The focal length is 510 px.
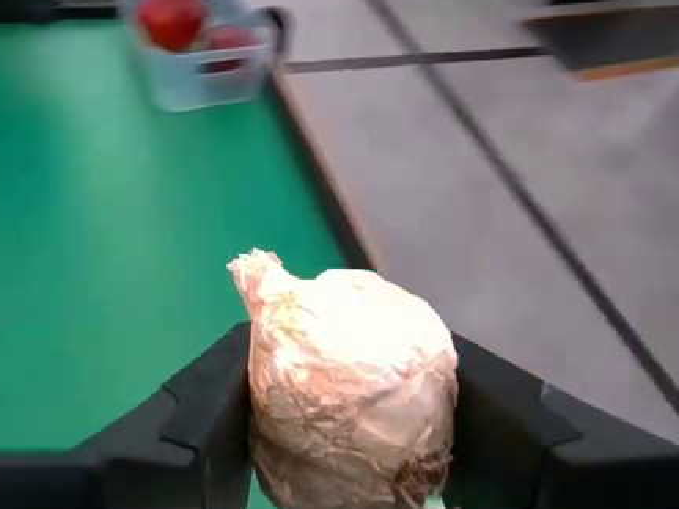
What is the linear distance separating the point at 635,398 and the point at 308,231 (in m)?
1.50

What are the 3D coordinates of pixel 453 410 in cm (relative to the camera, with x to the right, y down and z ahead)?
(1.8, 2.5, 8.4)

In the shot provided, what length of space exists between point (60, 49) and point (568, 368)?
5.165ft

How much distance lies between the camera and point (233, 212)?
1.729ft

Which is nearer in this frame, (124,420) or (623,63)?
(124,420)

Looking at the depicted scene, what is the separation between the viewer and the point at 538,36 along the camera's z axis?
2809mm

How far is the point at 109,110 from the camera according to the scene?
22.05 inches

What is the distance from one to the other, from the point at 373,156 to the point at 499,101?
0.83 meters

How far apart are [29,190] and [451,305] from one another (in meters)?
1.34

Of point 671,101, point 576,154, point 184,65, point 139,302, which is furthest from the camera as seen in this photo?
point 671,101

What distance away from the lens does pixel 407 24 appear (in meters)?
2.57

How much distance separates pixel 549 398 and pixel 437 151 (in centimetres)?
205.6

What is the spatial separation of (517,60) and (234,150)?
245.4 cm

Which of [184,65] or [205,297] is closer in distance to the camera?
[205,297]

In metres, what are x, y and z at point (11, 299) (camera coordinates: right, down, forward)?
(-0.281, 0.038, 0.402)

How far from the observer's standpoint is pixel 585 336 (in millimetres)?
1720

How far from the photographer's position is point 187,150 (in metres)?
0.56

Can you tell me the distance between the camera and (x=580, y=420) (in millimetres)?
67

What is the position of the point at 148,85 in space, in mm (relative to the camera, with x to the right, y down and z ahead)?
(-234, -207, 601)

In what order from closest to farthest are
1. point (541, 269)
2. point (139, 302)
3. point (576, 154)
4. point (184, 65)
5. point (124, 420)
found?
point (124, 420) < point (139, 302) < point (184, 65) < point (541, 269) < point (576, 154)

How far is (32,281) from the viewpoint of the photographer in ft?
1.37

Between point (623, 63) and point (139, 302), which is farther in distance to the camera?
point (623, 63)

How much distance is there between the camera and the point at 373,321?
8.6 cm
